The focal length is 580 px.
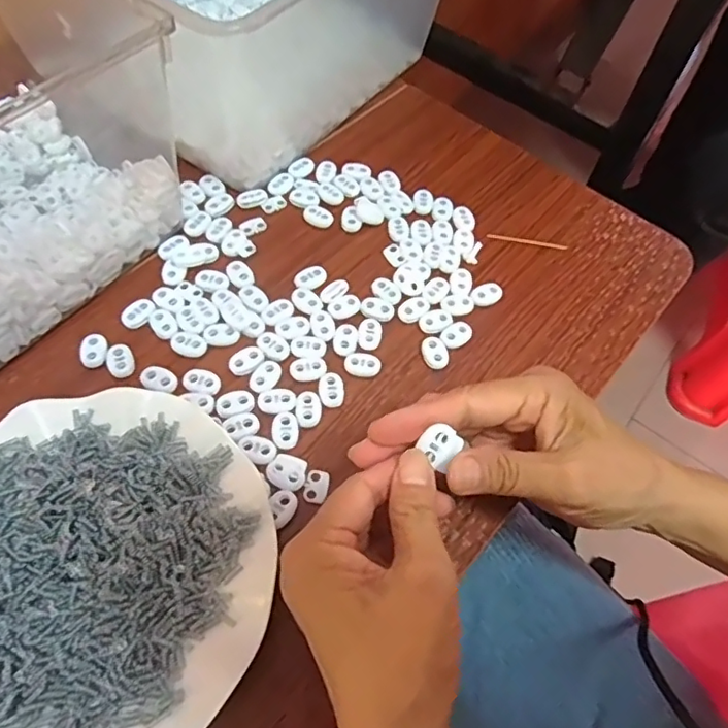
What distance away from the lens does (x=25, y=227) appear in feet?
1.275

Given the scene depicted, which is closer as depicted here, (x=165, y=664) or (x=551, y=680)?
(x=165, y=664)

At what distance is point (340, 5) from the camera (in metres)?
0.530

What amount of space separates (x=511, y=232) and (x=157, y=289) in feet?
0.842

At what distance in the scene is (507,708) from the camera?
0.402m

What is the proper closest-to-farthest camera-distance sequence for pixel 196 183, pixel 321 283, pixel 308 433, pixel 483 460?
1. pixel 483 460
2. pixel 308 433
3. pixel 321 283
4. pixel 196 183

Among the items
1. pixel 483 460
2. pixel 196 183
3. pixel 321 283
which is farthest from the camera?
pixel 196 183

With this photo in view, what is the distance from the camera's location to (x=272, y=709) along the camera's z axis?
27.1 centimetres

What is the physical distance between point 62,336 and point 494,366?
10.90 inches

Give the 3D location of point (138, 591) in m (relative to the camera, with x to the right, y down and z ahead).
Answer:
(-0.108, 0.109, 0.282)

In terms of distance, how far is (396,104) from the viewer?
512mm

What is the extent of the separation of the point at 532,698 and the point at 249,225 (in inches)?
15.16

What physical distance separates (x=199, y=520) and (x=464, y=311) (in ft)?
0.698

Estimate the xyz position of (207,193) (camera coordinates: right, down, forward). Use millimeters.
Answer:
(-116, -127, 434)

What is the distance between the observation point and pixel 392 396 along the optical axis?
1.195ft

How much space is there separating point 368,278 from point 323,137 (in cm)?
14.9

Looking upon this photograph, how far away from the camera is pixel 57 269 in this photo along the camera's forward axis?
0.356 metres

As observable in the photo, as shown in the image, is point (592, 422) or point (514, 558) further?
point (514, 558)

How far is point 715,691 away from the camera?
41.8 cm

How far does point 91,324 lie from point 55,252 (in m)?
0.049

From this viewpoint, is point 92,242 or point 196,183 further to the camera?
point 196,183

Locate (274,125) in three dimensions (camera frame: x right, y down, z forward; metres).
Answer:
(-0.071, -0.189, 0.464)

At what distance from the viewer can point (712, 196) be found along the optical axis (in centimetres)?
66.2
